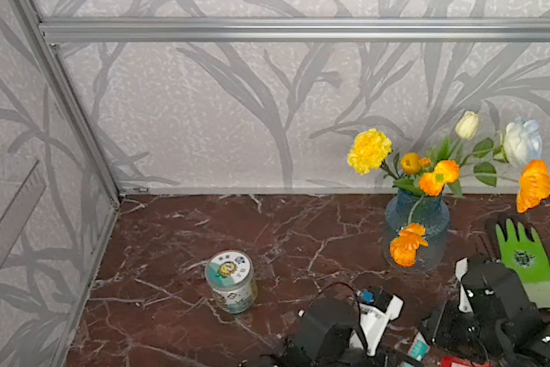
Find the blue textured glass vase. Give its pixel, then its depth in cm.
(431, 212), 101.4 cm
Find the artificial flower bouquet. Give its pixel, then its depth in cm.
(519, 156), 83.2 cm
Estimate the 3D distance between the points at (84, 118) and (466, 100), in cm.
74.9
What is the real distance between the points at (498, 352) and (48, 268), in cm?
82.8
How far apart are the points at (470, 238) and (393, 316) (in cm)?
43.6
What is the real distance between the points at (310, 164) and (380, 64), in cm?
28.3
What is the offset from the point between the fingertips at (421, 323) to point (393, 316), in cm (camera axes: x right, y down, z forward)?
-4.8, -2.1, -7.6
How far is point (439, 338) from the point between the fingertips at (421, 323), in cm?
10.9
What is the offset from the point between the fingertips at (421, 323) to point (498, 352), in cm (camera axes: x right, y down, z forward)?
7.3, 0.9, -17.7
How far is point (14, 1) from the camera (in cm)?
89.6
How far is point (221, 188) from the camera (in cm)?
127.1
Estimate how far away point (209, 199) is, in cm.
122.5
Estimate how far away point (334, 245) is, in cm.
114.8
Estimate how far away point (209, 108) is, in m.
1.109
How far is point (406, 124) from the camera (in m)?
1.146
